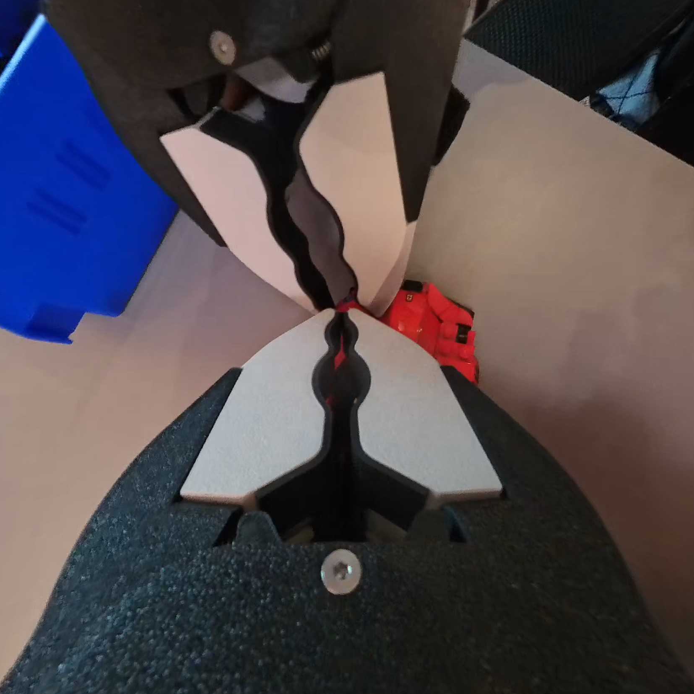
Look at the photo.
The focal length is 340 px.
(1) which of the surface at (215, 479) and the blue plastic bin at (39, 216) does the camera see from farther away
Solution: The blue plastic bin at (39, 216) is more distant.
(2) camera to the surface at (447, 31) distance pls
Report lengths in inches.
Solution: Somewhere near 2.7in.
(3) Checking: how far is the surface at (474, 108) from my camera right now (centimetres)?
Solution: Approximately 18.8cm.
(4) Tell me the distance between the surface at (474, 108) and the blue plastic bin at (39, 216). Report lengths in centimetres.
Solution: Best guess: 22.1cm.
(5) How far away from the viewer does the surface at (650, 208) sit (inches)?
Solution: 6.6in from the camera.
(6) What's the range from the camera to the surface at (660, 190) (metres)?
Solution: Close to 0.167m.
